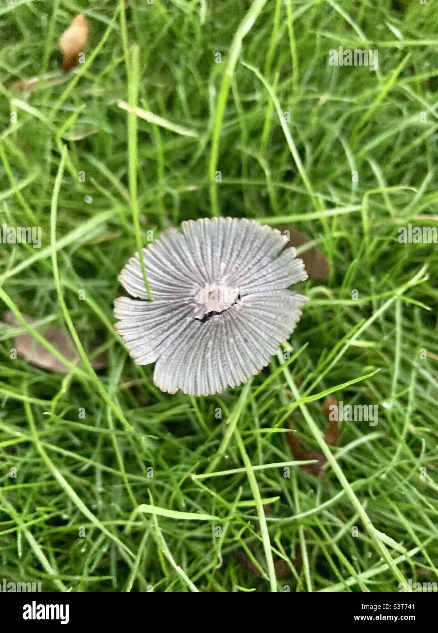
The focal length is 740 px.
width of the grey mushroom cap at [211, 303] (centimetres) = 3.1
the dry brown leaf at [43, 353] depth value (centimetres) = 13.9
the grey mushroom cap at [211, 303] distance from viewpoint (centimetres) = 11.7
